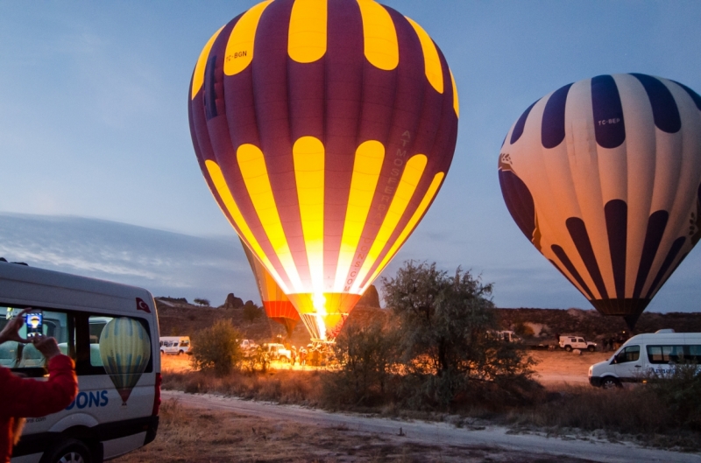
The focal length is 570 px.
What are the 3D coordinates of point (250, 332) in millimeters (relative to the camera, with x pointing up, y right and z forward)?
(-9689, -9647, 55125)

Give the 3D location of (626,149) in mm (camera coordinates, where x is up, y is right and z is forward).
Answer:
(3396, 11399, 23641)

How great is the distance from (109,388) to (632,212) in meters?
22.9

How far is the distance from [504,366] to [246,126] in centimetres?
1217

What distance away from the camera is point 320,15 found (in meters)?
20.4

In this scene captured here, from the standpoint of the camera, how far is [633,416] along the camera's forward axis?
1035 cm

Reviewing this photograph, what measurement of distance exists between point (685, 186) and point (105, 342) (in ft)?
79.0

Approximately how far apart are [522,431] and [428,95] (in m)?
13.8

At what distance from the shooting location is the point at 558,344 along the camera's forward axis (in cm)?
3747

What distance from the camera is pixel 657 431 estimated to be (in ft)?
32.5

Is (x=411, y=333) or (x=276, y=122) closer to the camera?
(x=411, y=333)

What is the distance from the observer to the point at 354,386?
14.5 m

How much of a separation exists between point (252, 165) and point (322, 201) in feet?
9.22

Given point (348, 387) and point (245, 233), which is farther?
point (245, 233)

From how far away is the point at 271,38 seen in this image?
20156mm

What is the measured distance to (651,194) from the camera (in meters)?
23.5

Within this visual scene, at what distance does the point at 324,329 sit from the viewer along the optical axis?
69.5 feet

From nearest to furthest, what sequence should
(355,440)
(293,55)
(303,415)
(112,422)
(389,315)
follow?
(112,422) → (355,440) → (303,415) → (389,315) → (293,55)

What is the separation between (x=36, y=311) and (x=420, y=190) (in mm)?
17825

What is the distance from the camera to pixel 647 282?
24547mm

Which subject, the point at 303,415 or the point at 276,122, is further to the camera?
the point at 276,122

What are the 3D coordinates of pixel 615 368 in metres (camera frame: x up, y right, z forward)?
(-3.92, 7.55, 16.33)

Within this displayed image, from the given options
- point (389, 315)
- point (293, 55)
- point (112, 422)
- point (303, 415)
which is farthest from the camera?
point (293, 55)
